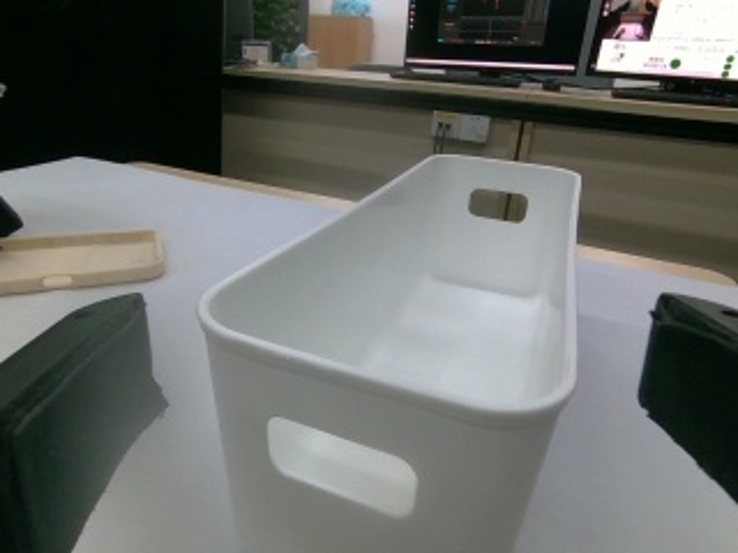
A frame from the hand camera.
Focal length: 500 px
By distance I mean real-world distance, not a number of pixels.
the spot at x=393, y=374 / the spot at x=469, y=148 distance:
4 ft
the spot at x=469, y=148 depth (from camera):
5 ft
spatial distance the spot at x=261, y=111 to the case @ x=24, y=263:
5 ft
